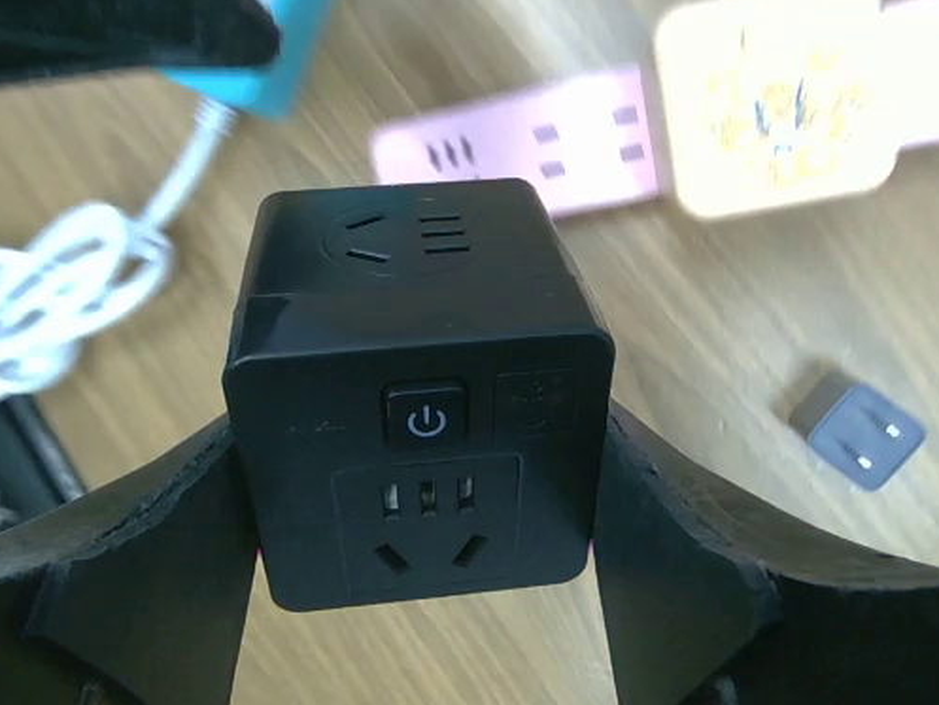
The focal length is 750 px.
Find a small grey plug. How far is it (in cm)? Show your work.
Pixel: (858, 431)
Edges: (807, 392), (902, 463)
Span in the image = √((902 - 807)² + (463 - 392)²) = 119 px
Actual span ≈ 3.9 cm
Depth = focal length × actual span / span in the image = 750 × 3.9 / 119 = 24.6 cm
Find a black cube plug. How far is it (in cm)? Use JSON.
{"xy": [414, 388], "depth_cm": 11.0}
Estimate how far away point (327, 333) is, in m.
0.110
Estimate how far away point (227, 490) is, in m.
0.119
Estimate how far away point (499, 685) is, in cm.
30.8
